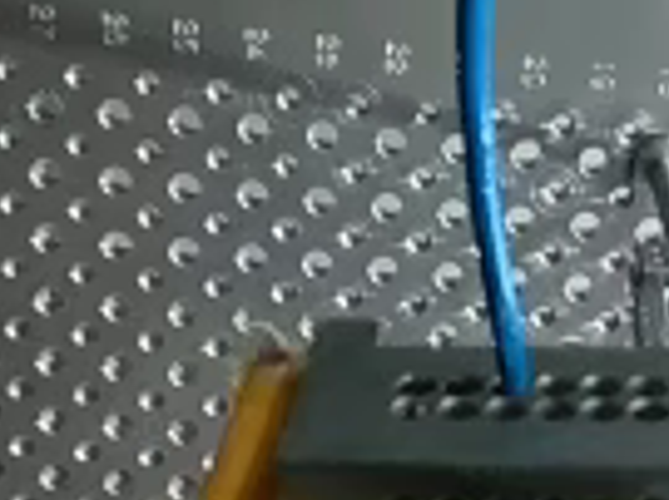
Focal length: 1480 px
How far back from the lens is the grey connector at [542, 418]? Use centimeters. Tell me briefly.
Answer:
The grey connector at [542, 418] is at a depth of 12 centimeters.
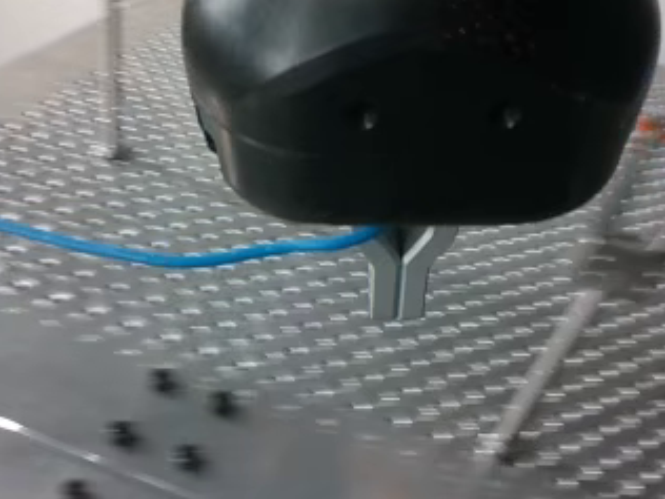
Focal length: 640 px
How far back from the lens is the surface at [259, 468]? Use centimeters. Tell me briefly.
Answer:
The surface at [259, 468] is at a depth of 27 centimeters.
